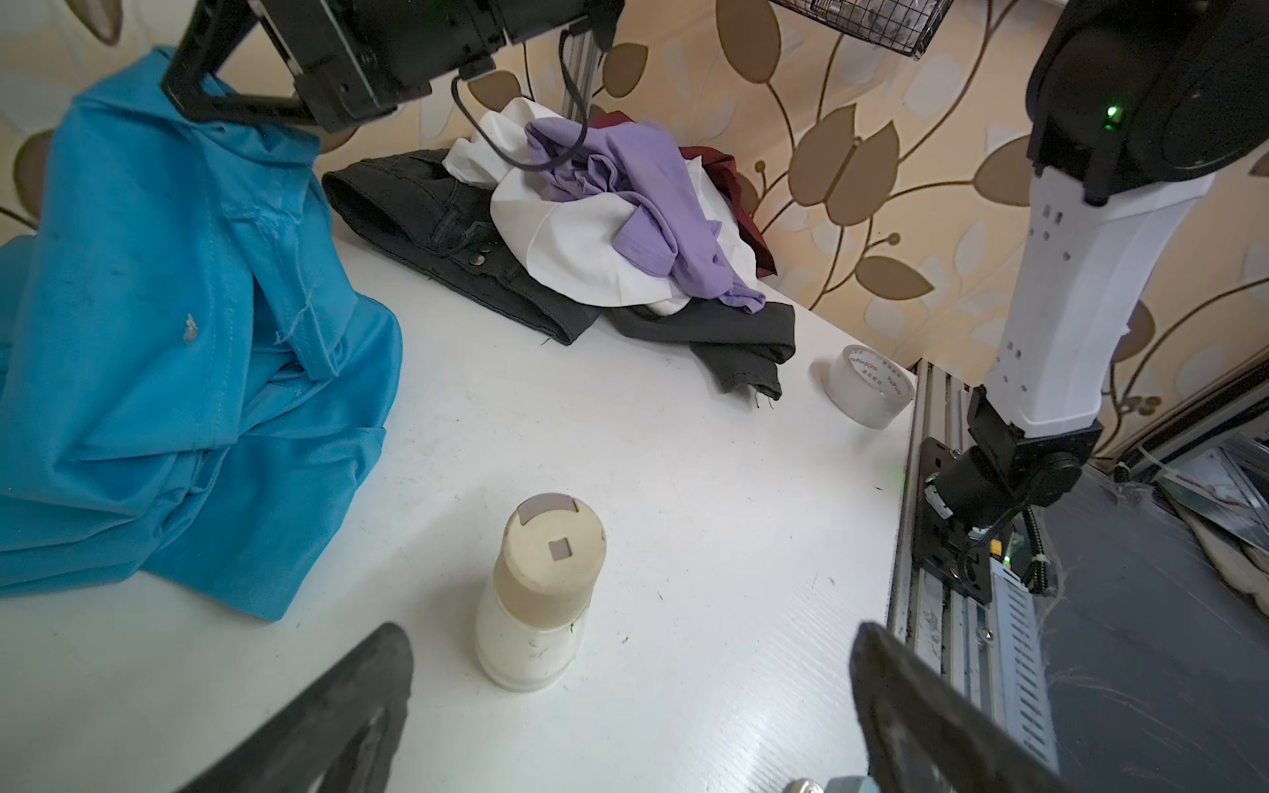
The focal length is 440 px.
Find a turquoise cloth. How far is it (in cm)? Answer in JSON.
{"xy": [200, 361], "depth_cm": 23.1}
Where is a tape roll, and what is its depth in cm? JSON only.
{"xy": [870, 389], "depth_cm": 51.7}
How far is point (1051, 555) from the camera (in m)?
0.470
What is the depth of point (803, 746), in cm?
27.9
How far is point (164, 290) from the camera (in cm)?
22.3
